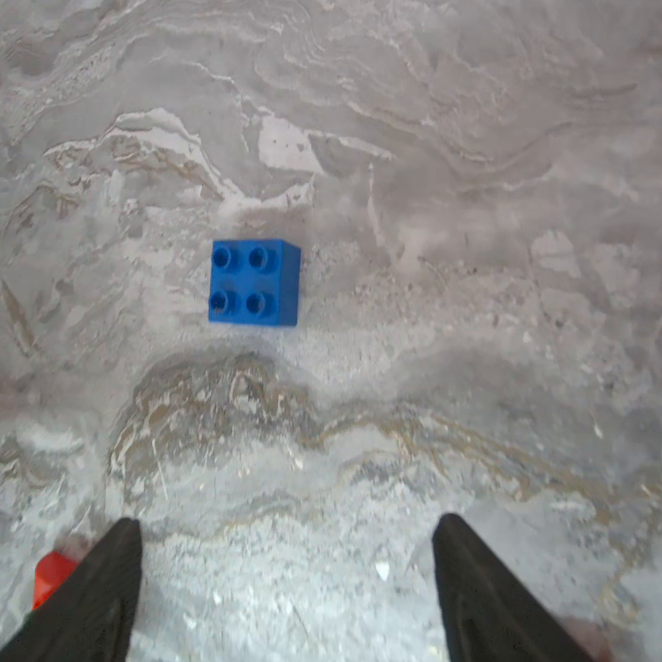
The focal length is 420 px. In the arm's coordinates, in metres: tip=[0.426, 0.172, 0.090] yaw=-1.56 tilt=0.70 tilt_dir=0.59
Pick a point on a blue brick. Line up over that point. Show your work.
Blue brick: pixel (254, 285)
Where the gripper would land: (376, 461)
Error right in the image ≈ -0.043 m
Error up in the image ≈ 0.063 m
Image right, in the arm's axes = (cos(yaw), sin(yaw)) = (cos(-1.56), sin(-1.56)) = (0.011, -1.000)
Image up, in the arm's axes = (-sin(yaw), cos(yaw)) = (1.000, 0.011)
Move = error right × image right + error up × image up = -0.043 × (0.011, -1.000) + 0.063 × (1.000, 0.011) = (0.063, 0.044) m
Target = tip + move = (0.426, 0.172) + (0.063, 0.044) = (0.489, 0.216) m
Distance to move = √(0.063² + 0.044²) = 0.077 m
Already lined up (within 0.02 m)? 0.077 ≥ 0.02, so no
